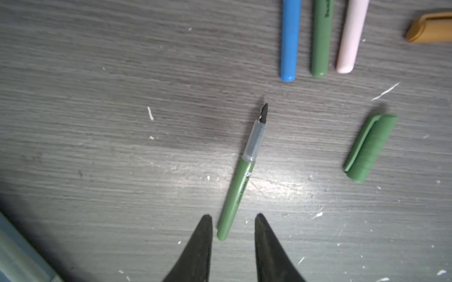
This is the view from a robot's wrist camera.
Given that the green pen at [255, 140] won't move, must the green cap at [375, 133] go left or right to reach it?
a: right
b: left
b
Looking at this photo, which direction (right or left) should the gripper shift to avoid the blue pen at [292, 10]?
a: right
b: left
b
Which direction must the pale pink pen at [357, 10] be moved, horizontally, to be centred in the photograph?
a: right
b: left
b
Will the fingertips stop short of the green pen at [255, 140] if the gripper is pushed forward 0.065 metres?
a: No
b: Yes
a
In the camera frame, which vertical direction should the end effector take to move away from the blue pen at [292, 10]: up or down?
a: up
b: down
b
